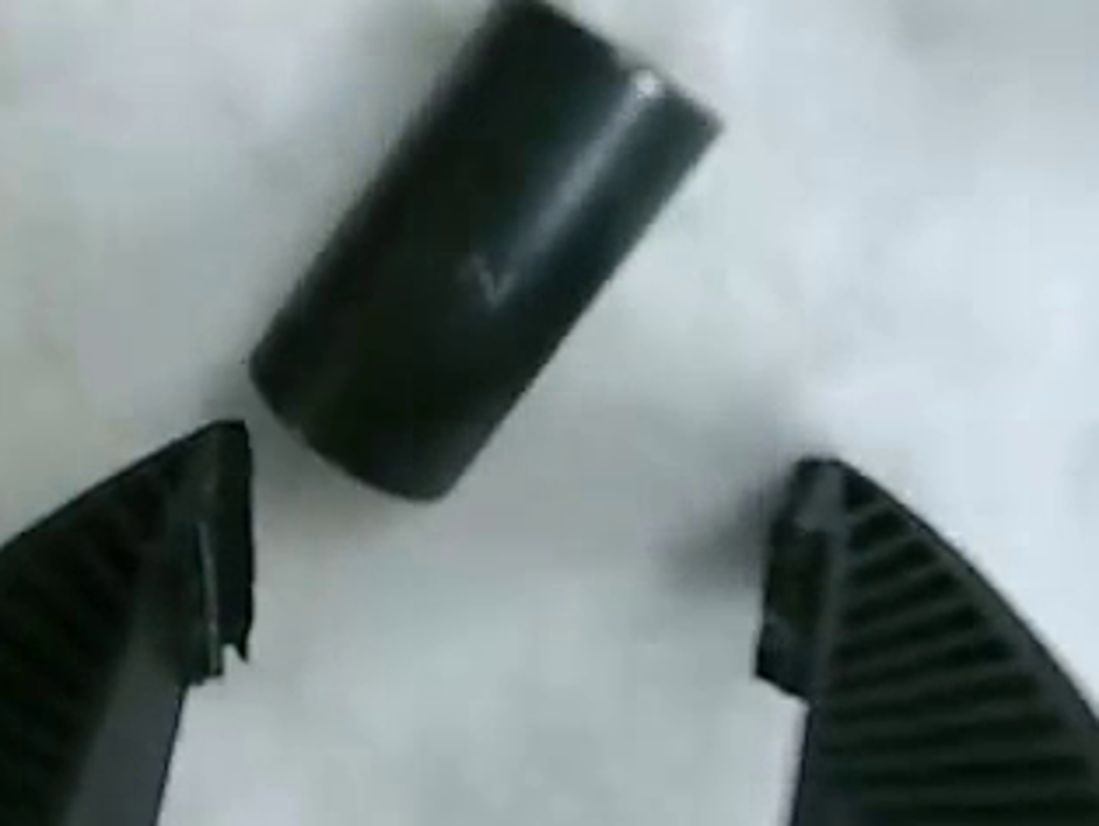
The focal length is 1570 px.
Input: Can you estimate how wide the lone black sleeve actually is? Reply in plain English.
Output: The lone black sleeve is approximately 0.8 inches in width.
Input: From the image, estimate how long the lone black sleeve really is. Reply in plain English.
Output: Measured along its longest side, the lone black sleeve is about 1.5 inches.
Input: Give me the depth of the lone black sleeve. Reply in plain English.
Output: The lone black sleeve sits 4.6 inches from the camera.
